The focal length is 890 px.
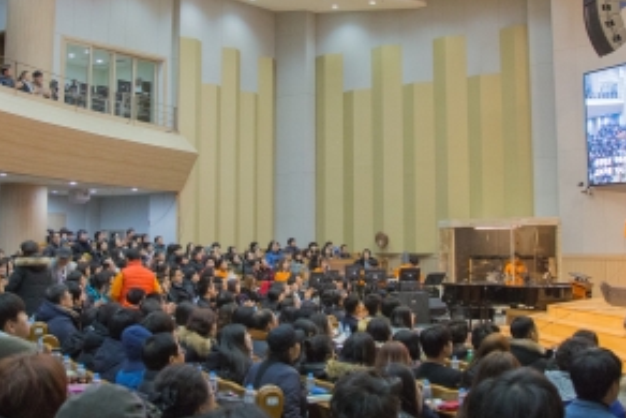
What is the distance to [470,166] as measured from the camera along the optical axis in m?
21.9

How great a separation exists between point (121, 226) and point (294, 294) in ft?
35.4

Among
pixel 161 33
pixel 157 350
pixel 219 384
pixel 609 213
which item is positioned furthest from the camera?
pixel 161 33

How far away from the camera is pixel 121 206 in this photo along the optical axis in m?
22.1

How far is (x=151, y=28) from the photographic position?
69.3 feet

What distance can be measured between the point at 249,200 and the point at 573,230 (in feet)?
27.1

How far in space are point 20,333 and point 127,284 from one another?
13.6ft

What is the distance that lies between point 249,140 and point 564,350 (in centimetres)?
1798

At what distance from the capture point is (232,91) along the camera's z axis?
2227 cm

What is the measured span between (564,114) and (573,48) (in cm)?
142

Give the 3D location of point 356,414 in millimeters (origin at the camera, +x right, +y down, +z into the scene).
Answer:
(133, 614, 2722)

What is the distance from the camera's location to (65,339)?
22.5ft

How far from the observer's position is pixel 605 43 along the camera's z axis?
14.1 metres

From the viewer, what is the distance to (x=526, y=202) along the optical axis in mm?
21020

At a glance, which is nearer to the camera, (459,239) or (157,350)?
(157,350)

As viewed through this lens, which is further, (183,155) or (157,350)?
(183,155)

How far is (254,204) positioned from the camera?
904 inches

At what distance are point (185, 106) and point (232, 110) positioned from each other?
152 cm

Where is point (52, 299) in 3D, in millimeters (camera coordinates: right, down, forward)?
(-2108, 720, 7297)

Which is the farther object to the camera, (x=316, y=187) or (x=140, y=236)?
(x=316, y=187)

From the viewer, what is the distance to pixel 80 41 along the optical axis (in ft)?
64.4

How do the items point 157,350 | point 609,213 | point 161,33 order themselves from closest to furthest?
1. point 157,350
2. point 609,213
3. point 161,33

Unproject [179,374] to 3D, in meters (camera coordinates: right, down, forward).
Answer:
(-0.47, 0.57, 3.15)
